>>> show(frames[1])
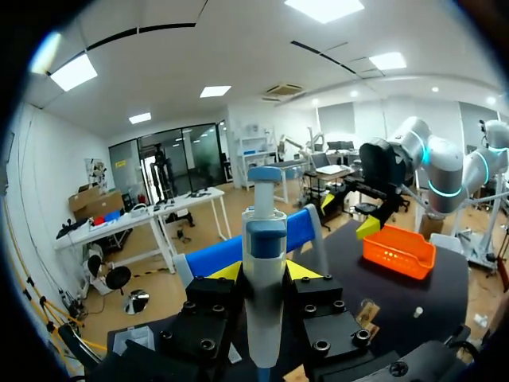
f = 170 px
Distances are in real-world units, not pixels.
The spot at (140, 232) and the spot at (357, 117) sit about 6.7 meters from each other.
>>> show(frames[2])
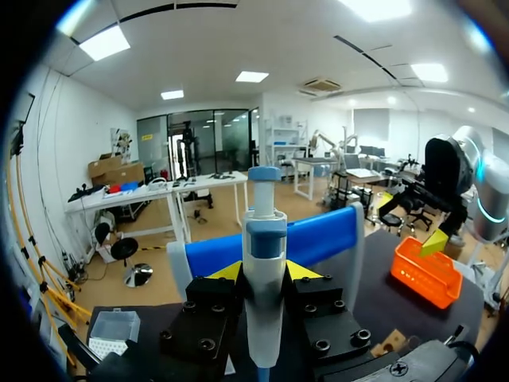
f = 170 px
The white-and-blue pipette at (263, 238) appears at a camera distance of 0.1 meters.
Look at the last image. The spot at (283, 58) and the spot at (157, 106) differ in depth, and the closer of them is the spot at (283, 58).
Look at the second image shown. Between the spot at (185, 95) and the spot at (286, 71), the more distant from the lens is the spot at (185, 95).
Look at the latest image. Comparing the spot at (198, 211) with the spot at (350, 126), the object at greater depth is the spot at (350, 126).
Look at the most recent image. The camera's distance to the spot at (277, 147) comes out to 4.5 meters.
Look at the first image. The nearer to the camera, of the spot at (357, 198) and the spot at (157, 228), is the spot at (157, 228).
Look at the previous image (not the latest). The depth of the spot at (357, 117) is 4.4 meters.
